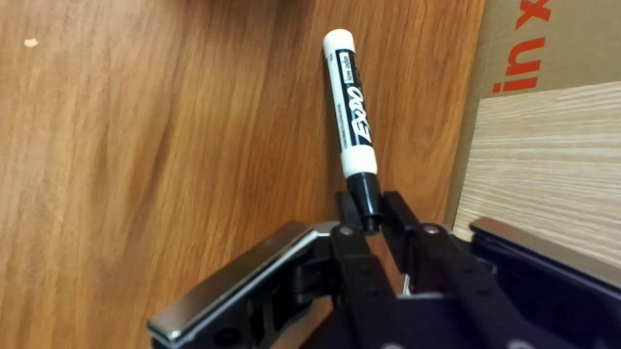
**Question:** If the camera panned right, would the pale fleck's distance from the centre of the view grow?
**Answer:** yes

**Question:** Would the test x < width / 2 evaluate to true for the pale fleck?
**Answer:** yes

